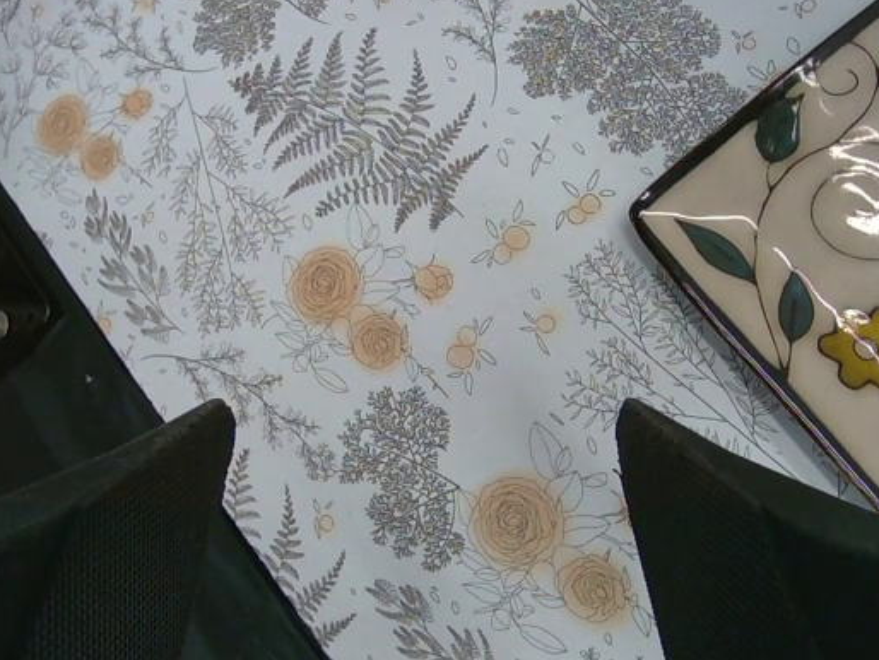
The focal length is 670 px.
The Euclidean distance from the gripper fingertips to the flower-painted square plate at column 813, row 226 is 0.203 m.
